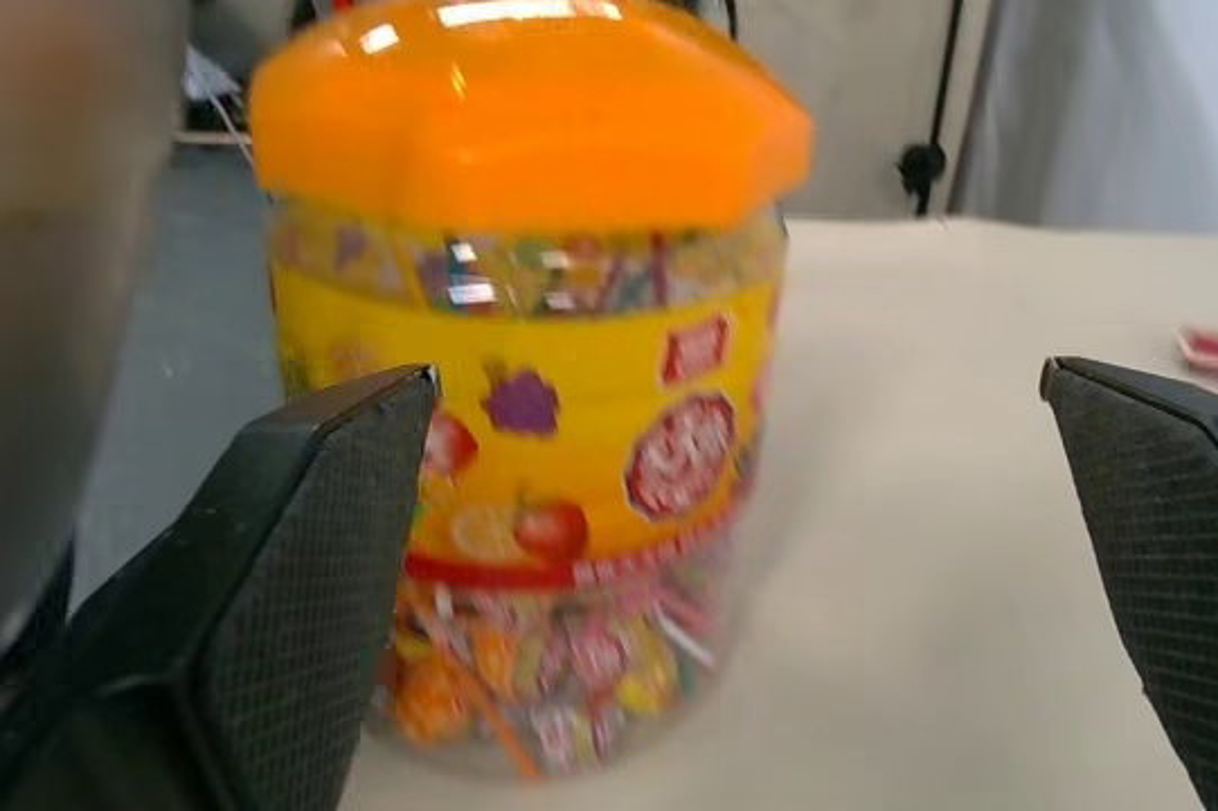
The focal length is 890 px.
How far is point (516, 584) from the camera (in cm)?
21.6
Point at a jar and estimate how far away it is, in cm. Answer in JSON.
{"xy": [530, 458], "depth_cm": 20.1}
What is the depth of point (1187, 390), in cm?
8.3
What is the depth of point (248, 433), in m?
0.074
